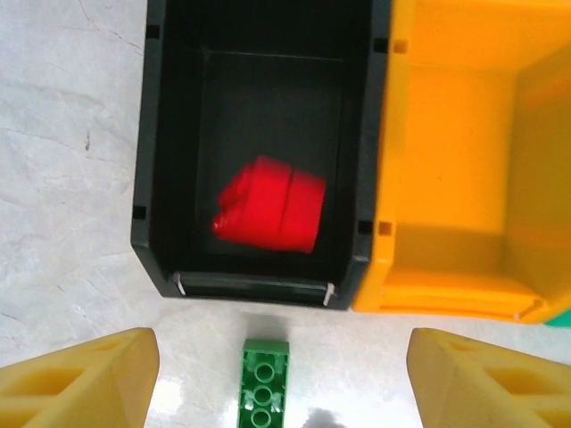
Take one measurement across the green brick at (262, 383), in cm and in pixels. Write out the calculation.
True span ≈ 3.0 cm
Edge pixels: (241, 382), (285, 386)
Span in pixels = sqrt((285 - 241)^2 + (386 - 382)^2) = 44 px
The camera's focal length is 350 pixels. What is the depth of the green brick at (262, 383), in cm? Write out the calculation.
Distance = focal length * true span / span in pixels = 350 * 3.0 / 44 = 23.9 cm
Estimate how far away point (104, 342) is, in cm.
8.1
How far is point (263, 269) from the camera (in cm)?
22.8
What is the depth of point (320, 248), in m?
0.246
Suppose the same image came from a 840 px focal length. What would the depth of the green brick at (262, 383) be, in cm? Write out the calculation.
Distance = focal length * true span / span in pixels = 840 * 3.0 / 44 = 57.3 cm
